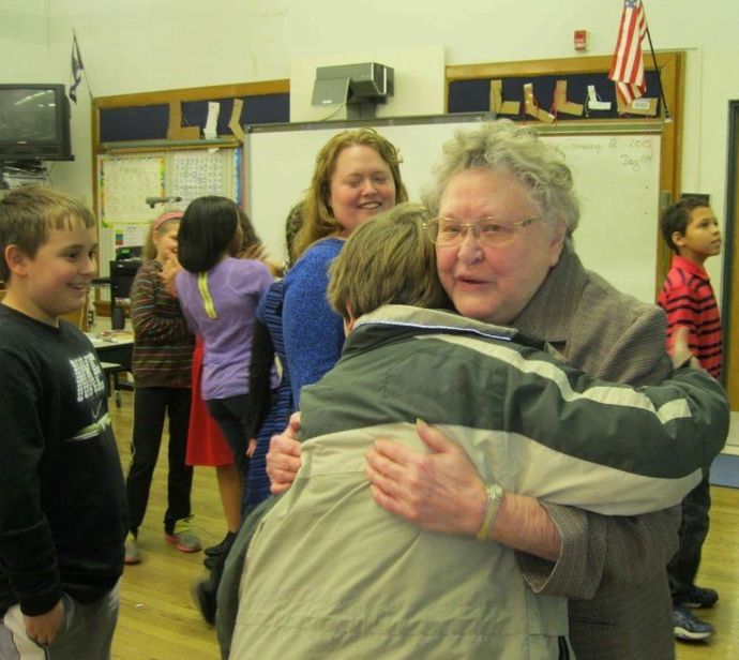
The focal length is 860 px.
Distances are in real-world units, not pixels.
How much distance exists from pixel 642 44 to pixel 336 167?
3.86m

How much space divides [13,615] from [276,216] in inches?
192

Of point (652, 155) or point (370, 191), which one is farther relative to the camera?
point (652, 155)

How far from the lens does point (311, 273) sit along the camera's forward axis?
6.03 ft

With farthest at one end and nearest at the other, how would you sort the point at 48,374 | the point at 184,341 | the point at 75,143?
the point at 75,143 > the point at 184,341 > the point at 48,374

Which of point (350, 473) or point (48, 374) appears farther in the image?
point (48, 374)

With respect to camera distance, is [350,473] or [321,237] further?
[321,237]

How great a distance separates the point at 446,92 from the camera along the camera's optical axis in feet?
20.1

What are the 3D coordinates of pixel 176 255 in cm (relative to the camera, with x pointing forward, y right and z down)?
(368, -83, -32)

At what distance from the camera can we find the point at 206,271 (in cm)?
332

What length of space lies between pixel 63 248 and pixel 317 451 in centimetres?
107

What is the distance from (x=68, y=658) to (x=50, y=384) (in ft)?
1.92

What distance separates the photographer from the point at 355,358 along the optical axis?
1116 mm

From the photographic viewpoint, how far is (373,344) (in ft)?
3.64

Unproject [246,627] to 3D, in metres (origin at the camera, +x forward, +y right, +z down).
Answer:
(1.07, -0.15, 0.37)

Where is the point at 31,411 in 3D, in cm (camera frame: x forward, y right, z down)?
(166, -65, 16)

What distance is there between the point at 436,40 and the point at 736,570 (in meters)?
4.17

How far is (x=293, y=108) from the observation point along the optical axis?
6.72 m

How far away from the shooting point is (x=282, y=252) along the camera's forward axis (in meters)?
6.17

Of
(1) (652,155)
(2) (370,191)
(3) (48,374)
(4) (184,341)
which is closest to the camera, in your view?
(3) (48,374)

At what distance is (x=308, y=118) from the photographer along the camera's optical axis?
6645mm

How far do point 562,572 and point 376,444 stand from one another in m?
0.27

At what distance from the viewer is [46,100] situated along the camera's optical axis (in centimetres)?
755
